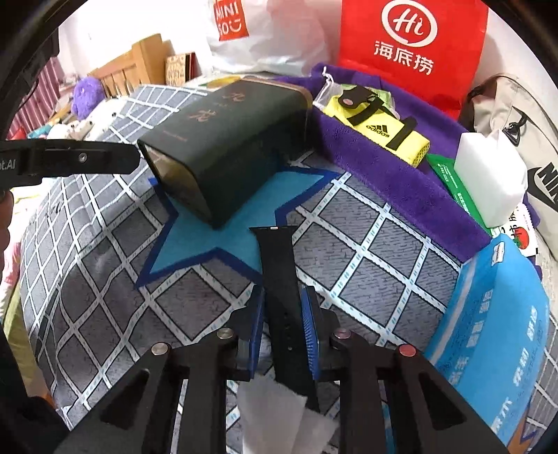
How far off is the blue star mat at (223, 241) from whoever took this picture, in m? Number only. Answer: 0.142
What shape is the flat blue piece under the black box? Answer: A star
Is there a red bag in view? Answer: Yes, there is a red bag at the top.
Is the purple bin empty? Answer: No, it has several items in it.
